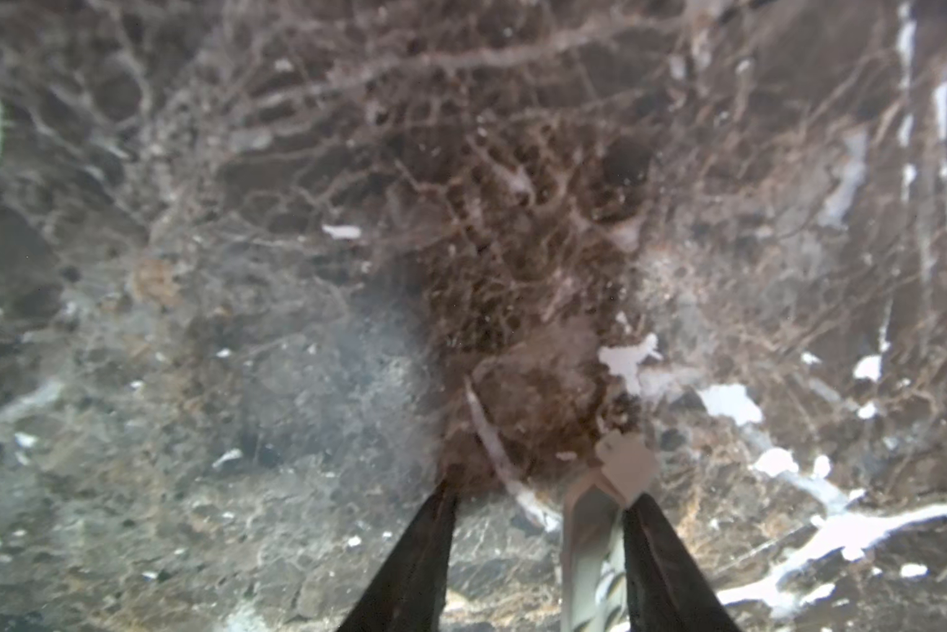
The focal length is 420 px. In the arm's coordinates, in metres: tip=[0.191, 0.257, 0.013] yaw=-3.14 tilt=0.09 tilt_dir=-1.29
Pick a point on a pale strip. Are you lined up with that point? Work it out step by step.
Pale strip: at (592, 531)
Spot straight below the gripper: (531, 502)
Offset right in the image ~ 0.013 m
Offset up in the image ~ -0.001 m
Image right, in the arm's axes = (cos(yaw), sin(yaw)) = (cos(-3.14), sin(-3.14)) = (-1.000, -0.002)
Image up, in the arm's axes = (-sin(yaw), cos(yaw)) = (0.002, -1.000)
Move = offset right * image right + offset up * image up = 0.013 * (-1.000, -0.002) + (-0.001) * (0.002, -1.000) = (-0.013, 0.001) m
New position = tip + move = (0.191, 0.257) + (-0.013, 0.001) = (0.178, 0.258) m
Distance to move = sqrt((-0.013)**2 + 0.001**2) = 0.013 m
Lined up (within 0.02 m)? 0.013 < 0.02, so yes
